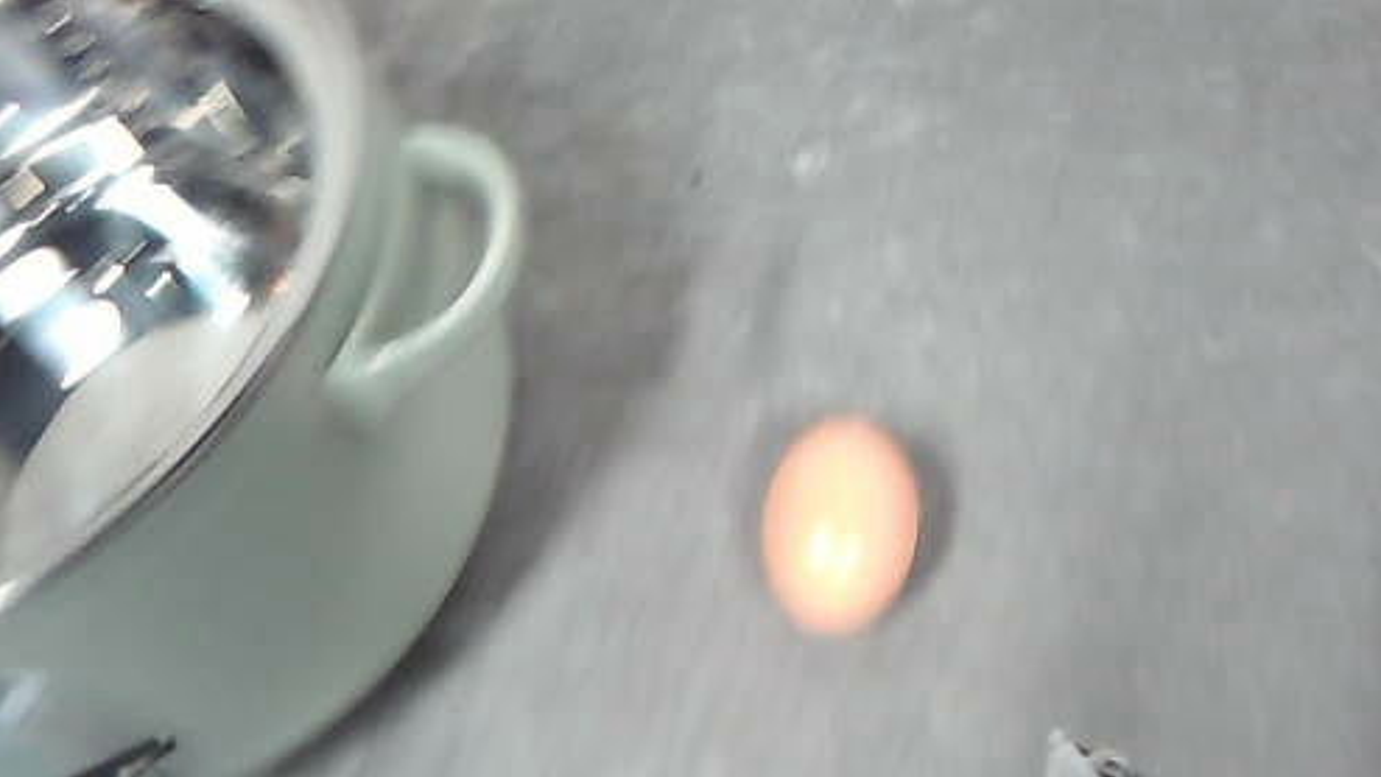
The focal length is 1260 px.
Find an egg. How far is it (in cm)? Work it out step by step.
Pixel: (842, 493)
Endpoints: (841, 417), (841, 633)
Apparent span = 633 − 417 = 216 px
True span ≈ 6.0 cm
Depth = focal length × true span / apparent span = 1260 × 6.0 / 216 = 35.0 cm
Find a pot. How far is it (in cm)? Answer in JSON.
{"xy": [124, 359], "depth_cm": 42.9}
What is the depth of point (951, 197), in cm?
41.6
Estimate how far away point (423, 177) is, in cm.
31.6
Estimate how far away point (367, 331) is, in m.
0.294
